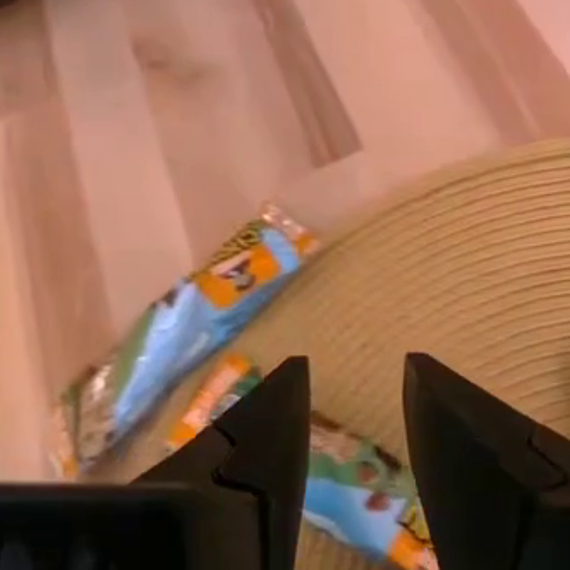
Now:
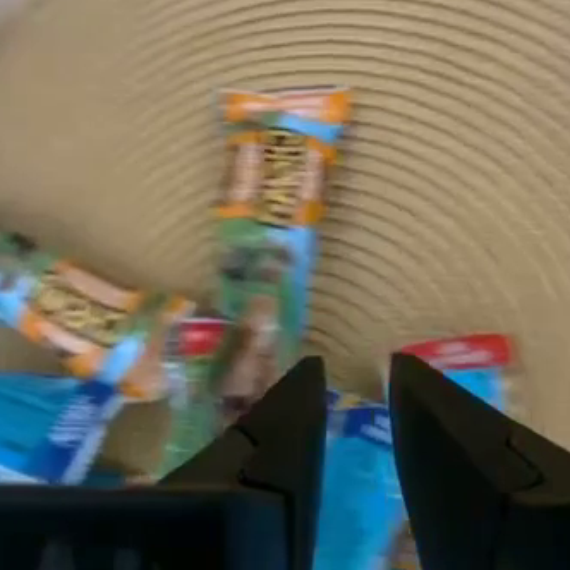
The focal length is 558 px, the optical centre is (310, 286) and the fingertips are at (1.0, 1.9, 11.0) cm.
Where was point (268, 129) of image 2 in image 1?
out of view
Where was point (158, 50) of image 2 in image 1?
[504, 280]
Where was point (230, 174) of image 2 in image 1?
out of view
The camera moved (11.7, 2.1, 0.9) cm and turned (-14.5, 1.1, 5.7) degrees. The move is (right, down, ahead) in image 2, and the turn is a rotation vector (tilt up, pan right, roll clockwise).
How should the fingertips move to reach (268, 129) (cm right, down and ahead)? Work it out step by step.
Match in image 1: out of view, so can't triangulate
Depth ~ 16.5 cm
Right of the camera = (x - centre x) * depth / focal length = (268 - 310) * 16.5 / 558 = -1.2 cm
Down from the camera = (y - centre y) * depth / focal length = (129 - 286) * 16.5 / 558 = -4.6 cm
Offset = (right, down, depth) - fingertips = (-1.2, -4.6, 16.5) - (1.0, 1.9, 11.0) = (-2.2, -6.5, 5.5) cm
Would closing now pinch that exact spot? no
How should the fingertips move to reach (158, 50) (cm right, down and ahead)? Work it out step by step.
Match in image 1: (504, 280)
Lens distortion: small
Corrected for the turn = (504, 280) rotated by (14.5, -1.1, -5.7) degrees = (491, 116)
Disparity in x = 491 - 158 = 333 px
Pixels from centre = 491 - 310 = 181 px
Depth = (focal length * move right - pixels from centre * move ahead) / disparity = (558 * 11.7 - 181 * 0.9) / 333 = (6528.6 - 162.9) / 333 = 6365.7 / 333 = 19.1 cm
Right of the camera = (x - centre x) * depth / focal length = (158 - 310) * 19.1 / 558 = -5.2 cm
Down from the camera = (y - centre y) * depth / focal length = (50 - 286) * 19.1 / 558 = -8.1 cm
Offset = (right, down, depth) - fingertips = (-5.2, -8.1, 19.1) - (1.0, 1.9, 11.0) = (-6.2, -10.0, 8.1) cm
Would closing now pinch that exact spot? no
